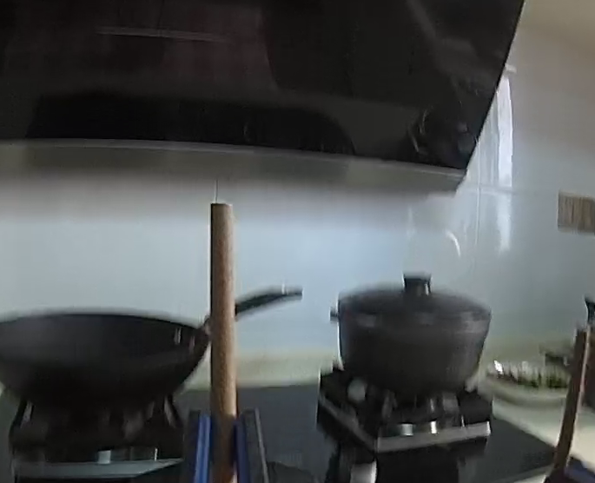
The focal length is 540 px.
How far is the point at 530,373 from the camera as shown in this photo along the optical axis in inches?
39.68

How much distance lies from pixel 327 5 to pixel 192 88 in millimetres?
245

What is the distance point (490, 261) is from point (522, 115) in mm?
380

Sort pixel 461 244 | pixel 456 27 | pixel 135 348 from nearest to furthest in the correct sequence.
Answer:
pixel 135 348 → pixel 456 27 → pixel 461 244

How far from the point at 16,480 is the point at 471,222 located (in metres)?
1.05

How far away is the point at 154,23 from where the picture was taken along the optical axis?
713 millimetres

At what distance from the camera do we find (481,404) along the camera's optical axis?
75.4 centimetres

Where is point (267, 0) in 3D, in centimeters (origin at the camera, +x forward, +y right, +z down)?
(74.5, -3.6, -36.0)

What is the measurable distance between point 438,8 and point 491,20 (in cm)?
11.5

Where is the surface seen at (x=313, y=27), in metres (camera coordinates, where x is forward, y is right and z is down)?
(0.790, 0.031, -0.333)

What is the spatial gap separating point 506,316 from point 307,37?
854mm

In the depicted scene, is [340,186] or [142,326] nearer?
[142,326]

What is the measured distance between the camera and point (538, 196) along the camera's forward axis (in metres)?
1.28

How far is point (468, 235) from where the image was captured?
1.20m

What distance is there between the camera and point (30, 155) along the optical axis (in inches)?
33.40

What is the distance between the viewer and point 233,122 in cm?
84.2

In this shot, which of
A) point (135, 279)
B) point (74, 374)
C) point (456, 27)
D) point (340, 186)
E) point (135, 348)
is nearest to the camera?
point (74, 374)

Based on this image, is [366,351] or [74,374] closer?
[74,374]

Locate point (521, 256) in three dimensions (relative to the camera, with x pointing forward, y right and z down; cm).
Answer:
(127.5, 56.8, 2.7)

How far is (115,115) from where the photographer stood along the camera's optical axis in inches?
30.42

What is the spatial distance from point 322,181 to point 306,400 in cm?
42.5

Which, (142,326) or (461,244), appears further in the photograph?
(461,244)

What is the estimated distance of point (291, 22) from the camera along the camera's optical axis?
776mm
